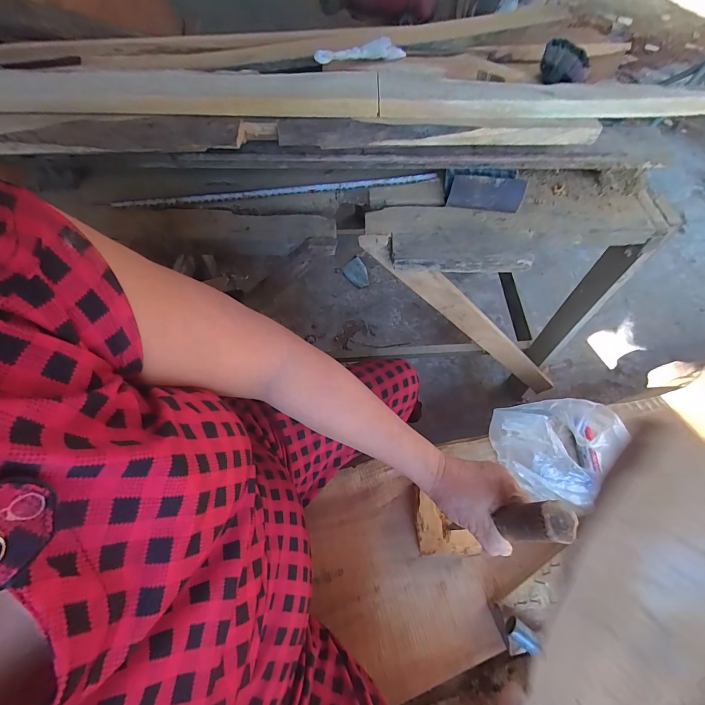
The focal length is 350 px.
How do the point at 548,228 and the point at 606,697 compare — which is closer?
the point at 606,697

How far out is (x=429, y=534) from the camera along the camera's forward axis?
0.49m

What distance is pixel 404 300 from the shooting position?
4.028 feet

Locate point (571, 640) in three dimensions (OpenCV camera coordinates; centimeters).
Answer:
(10.5, 13.8, 16.7)

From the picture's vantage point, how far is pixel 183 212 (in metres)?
0.52

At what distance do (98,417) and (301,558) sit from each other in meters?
0.24

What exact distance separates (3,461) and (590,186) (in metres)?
0.70

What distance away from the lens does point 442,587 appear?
1.578 ft

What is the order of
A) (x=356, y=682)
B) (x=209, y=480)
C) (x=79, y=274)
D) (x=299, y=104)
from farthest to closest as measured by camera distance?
(x=299, y=104) > (x=356, y=682) > (x=209, y=480) > (x=79, y=274)

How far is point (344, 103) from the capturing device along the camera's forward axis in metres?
0.42

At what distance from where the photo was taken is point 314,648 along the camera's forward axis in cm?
34.6

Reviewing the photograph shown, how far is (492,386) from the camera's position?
1054 millimetres

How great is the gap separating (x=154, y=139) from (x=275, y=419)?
380mm

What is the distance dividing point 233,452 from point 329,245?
1.076 ft

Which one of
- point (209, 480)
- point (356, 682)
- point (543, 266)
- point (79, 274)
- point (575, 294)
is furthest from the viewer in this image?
point (543, 266)

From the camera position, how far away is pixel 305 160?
47.5cm

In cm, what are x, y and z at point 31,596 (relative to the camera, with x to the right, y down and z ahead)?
(-11.1, 8.4, 12.0)

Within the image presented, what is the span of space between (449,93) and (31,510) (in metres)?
0.52

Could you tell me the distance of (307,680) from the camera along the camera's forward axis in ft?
1.03

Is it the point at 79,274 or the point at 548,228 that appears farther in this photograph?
the point at 548,228

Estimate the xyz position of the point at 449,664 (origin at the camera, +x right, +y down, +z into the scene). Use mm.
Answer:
(118, 381, 426)

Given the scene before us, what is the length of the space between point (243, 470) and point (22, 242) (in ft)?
0.55

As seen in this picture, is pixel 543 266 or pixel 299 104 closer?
pixel 299 104
